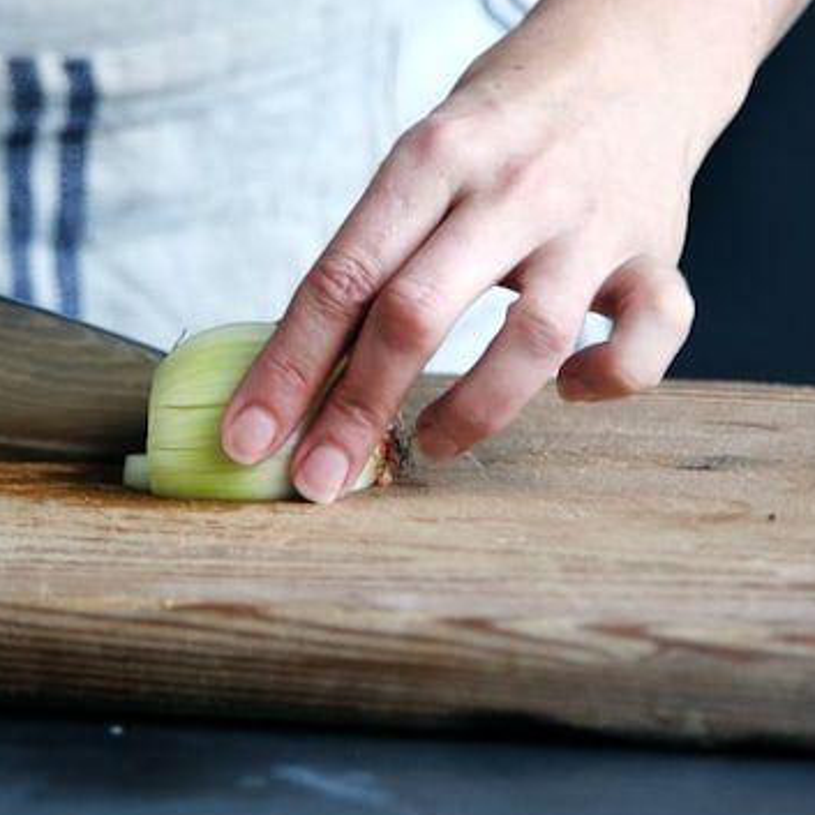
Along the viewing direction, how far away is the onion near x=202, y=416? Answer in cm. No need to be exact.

Approx. 113 cm.

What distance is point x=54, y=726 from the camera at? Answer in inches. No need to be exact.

Approx. 40 in.

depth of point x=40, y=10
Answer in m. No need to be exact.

Approx. 1.36 m.

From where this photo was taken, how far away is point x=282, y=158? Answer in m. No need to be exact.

Approx. 1.39 m.

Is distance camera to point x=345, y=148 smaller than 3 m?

Yes.

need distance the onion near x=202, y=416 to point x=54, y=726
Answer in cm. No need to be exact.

Approx. 14 cm.

